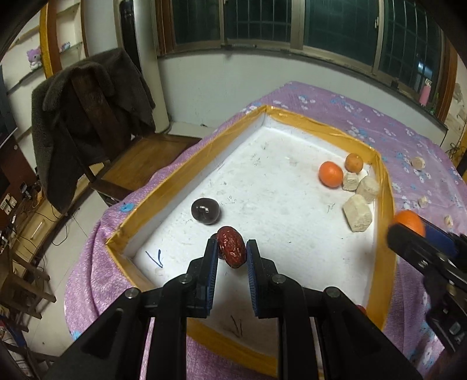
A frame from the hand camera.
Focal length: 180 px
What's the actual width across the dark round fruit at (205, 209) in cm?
About 2.7 cm
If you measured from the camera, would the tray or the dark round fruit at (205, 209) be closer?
The dark round fruit
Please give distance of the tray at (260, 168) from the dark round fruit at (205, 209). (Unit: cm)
About 10.2 cm
